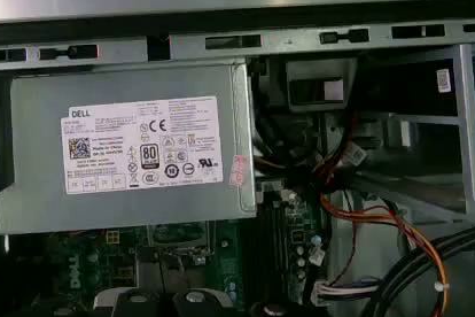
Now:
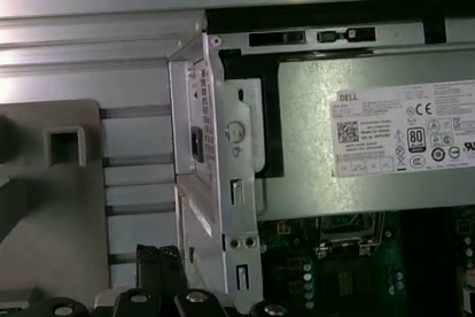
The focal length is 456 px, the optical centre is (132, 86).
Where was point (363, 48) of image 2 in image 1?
[85, 66]
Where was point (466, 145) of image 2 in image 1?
[200, 161]
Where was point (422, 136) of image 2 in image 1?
[156, 152]
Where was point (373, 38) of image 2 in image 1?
[95, 55]
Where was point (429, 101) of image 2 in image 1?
[164, 118]
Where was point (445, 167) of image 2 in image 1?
[179, 183]
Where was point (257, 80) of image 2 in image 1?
out of view
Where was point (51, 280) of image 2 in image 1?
out of view
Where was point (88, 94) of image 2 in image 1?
out of view
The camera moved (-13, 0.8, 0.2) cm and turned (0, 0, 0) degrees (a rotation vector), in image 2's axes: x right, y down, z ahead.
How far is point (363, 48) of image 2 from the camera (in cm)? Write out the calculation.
Match in image 1: (85, 66)
Lens distortion: small
Corrected for the turn = (85, 66) rotated by (0, 0, 0) degrees = (85, 66)
Parallax in x = 85 − 363 = -278 px
Pixels from centre = 85 − 132 = -47 px
Depth = (focal length × move right − pixels from centre × move ahead) / parallax = (456 × (-13) − (-47) × 0.2) / (-278) = (-5928 − (-9.4)) / (-278) = -5918.6 / (-278) = 21.3 cm
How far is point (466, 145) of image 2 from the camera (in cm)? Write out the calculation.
Match in image 1: (200, 161)
Lens distortion: too large to triangulate
Estimated depth ≈ 22.0 cm
